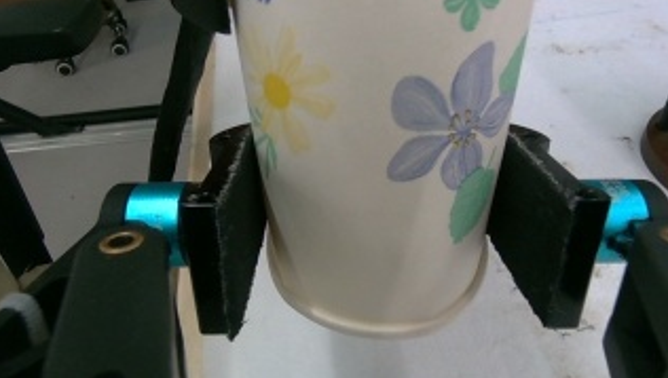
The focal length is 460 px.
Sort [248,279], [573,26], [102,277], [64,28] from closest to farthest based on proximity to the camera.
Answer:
1. [102,277]
2. [248,279]
3. [64,28]
4. [573,26]

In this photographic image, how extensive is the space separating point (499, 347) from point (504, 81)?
147mm

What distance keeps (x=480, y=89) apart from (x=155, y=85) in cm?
174.0

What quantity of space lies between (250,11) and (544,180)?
0.198ft

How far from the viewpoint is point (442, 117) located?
7.6cm

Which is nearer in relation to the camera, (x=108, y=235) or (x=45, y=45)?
(x=108, y=235)

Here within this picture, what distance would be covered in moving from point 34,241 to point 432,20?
50.6 cm

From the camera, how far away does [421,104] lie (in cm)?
7.4

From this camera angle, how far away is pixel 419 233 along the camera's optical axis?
87 mm

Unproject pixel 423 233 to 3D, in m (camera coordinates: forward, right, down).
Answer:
(0.087, 0.017, 0.008)

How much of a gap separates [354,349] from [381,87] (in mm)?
150

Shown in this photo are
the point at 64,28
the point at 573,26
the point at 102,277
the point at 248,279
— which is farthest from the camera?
the point at 573,26

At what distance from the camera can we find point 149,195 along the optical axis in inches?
3.31

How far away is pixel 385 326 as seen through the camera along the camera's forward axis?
9.7 cm

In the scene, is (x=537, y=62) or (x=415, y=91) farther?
(x=537, y=62)

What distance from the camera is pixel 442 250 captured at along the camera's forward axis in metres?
0.091

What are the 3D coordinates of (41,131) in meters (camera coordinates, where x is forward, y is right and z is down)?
(1.420, -0.907, -0.177)

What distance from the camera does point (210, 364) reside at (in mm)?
196

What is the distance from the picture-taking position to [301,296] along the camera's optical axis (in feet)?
0.330

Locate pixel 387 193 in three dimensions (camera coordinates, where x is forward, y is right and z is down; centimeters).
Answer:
(8.2, 1.0, 0.1)

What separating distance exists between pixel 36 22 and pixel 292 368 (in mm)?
324

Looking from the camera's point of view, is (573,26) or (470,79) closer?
(470,79)

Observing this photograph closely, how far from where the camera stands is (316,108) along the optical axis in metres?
0.076
